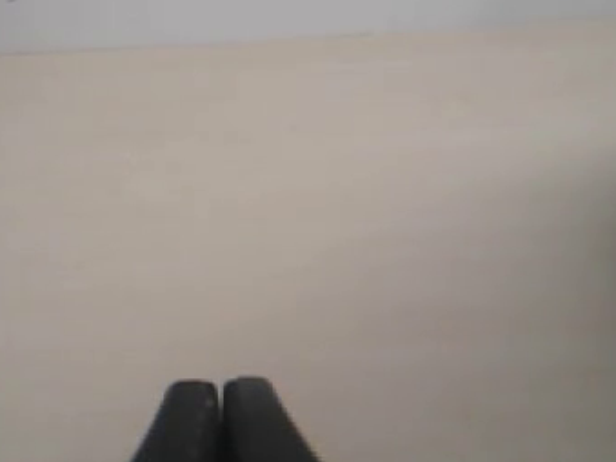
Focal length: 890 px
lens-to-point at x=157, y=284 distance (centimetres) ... 44
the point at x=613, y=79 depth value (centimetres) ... 64
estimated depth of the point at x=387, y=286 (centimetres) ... 44
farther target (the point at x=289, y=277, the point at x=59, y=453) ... point at x=289, y=277
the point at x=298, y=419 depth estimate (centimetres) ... 37
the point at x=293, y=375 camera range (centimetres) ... 39
